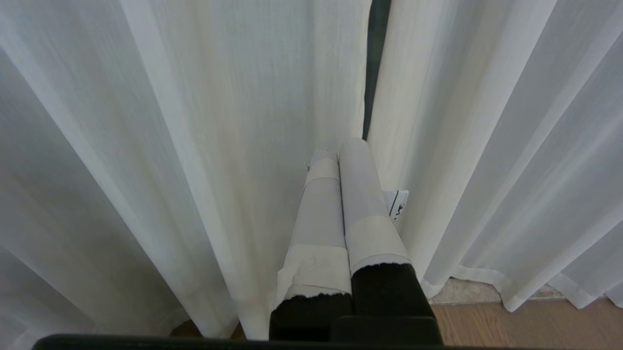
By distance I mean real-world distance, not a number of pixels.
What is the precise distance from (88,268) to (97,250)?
0.044 m

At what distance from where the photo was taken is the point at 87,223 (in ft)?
1.833

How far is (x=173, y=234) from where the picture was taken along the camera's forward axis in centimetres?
59.1

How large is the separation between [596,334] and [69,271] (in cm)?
125.4

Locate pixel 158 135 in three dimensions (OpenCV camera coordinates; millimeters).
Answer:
(-228, -60, 462)

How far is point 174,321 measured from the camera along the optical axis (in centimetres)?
82.3

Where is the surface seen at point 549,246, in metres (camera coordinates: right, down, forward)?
(0.541, 0.162, 0.709)

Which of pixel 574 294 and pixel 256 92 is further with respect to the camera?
pixel 574 294

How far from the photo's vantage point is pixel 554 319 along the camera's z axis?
843 millimetres

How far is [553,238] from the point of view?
0.694m

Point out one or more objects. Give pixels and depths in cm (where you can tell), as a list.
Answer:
- small white tag (399, 203)
- wooden floor (525, 325): 83.5 cm

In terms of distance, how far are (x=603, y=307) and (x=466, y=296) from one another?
0.375 m

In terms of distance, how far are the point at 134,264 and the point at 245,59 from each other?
20.67 inches

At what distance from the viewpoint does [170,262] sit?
612mm

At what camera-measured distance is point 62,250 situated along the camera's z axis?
1.821ft

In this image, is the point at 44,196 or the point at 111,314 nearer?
the point at 44,196

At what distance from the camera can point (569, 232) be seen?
0.661 m

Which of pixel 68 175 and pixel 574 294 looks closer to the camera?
pixel 68 175
